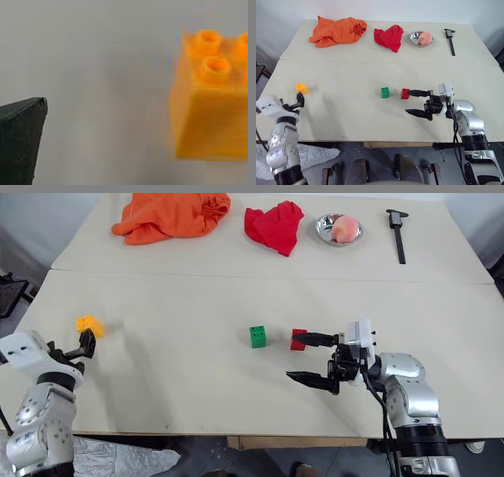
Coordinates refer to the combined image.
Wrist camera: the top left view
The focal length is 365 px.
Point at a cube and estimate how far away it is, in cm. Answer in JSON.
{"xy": [223, 93], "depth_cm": 12.5}
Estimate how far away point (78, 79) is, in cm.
16.6
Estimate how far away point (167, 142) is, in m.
0.15
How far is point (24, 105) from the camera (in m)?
0.09
